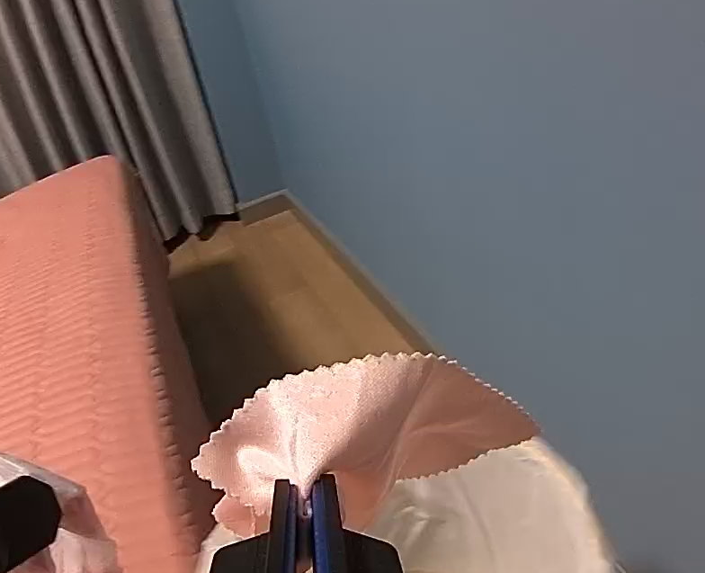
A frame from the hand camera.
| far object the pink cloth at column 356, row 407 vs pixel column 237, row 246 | pixel column 237, row 246 |
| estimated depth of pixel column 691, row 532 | 53.4 centimetres |
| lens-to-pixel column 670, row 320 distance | 50.3 centimetres |
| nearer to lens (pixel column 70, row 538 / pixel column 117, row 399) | pixel column 70, row 538 |
